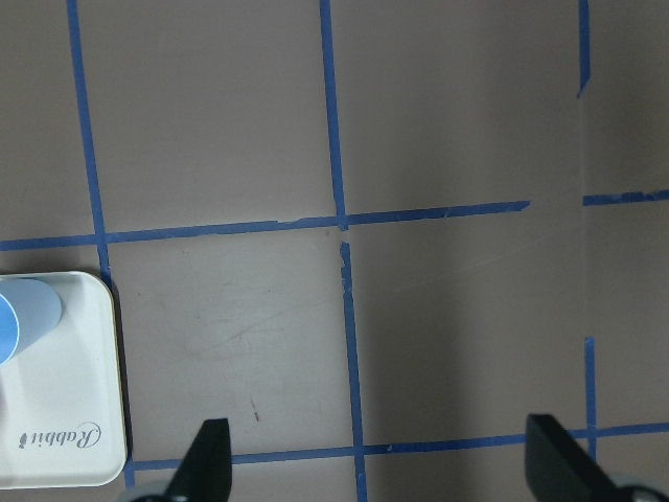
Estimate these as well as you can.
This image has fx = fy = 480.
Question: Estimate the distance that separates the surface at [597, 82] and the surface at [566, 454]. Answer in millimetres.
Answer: 447 mm

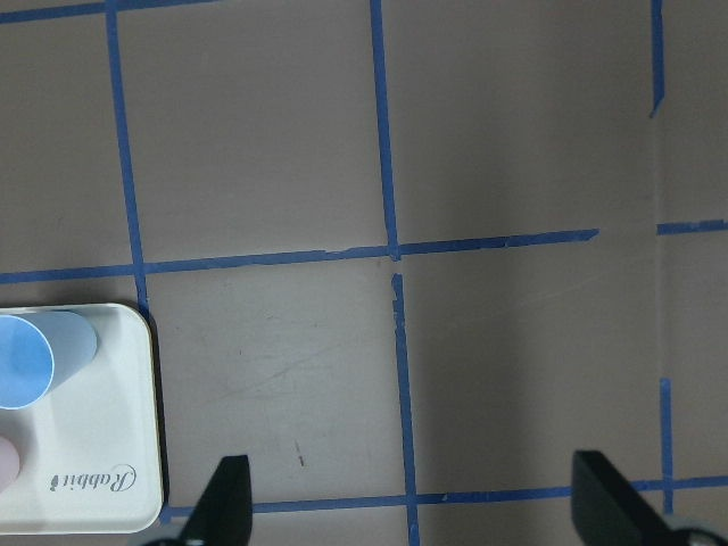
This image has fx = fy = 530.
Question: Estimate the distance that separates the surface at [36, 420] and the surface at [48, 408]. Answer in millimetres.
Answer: 16 mm

